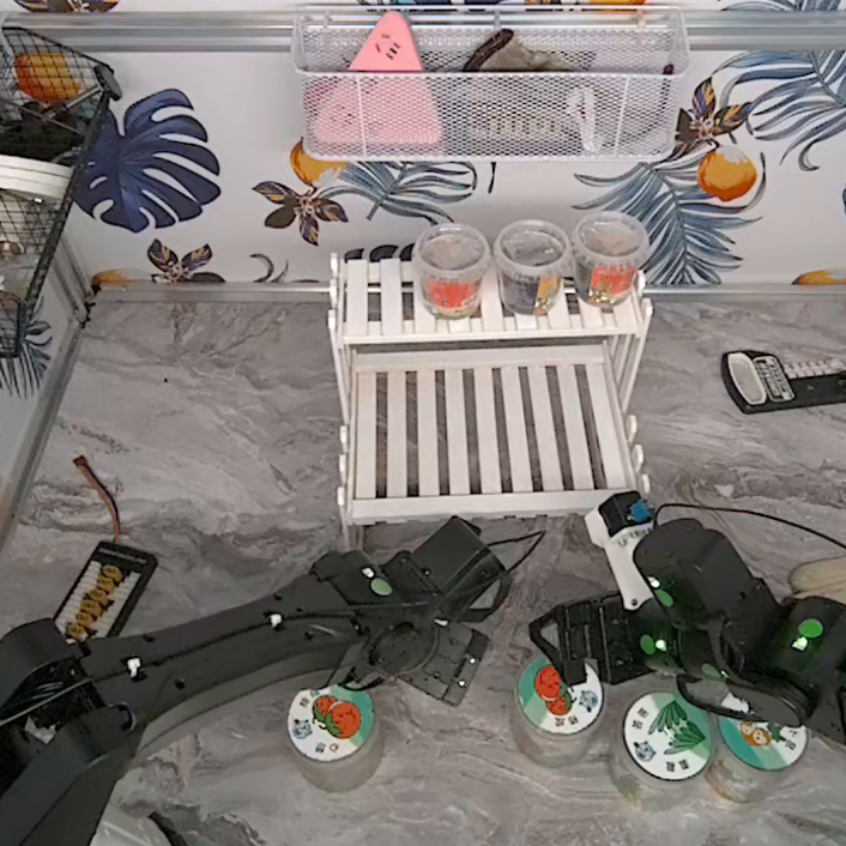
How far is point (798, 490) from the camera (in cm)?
104.2
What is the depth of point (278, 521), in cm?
102.4
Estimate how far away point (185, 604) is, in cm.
95.2
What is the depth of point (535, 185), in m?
1.15
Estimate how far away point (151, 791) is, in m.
0.83
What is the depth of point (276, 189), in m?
1.16
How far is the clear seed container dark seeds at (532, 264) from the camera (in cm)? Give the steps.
Actual span ≈ 9.1 cm
Edge pixels: (532, 215), (532, 313)
Span in pixels = 313 - 215 = 98 px
Focal length ≈ 890 px
Distance = focal length × actual span / span in pixels = 890 × 9.1 / 98 = 82.6 cm
